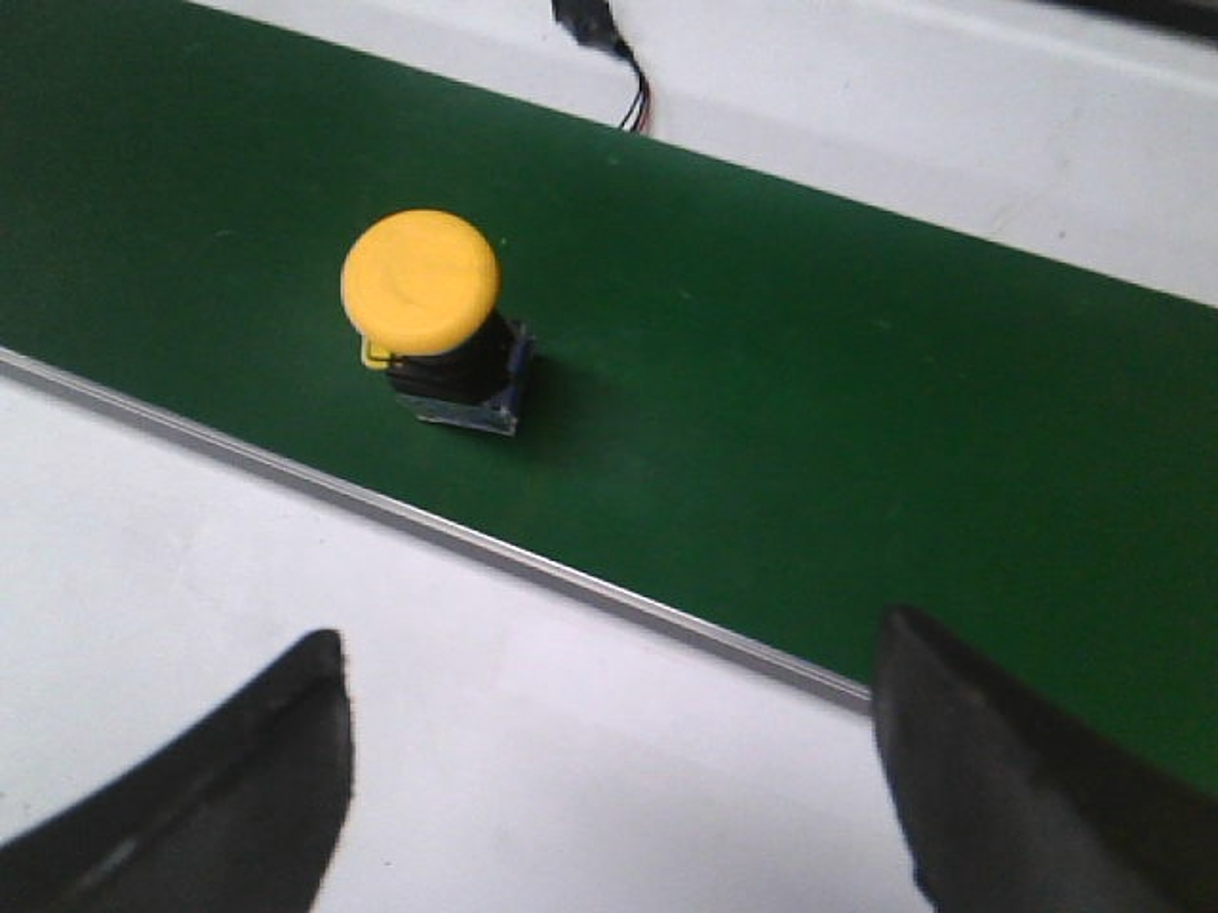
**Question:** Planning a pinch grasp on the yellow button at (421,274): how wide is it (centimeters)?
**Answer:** roughly 3.6 centimeters

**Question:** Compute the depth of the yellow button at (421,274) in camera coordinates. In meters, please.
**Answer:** Looks like 0.217 meters.

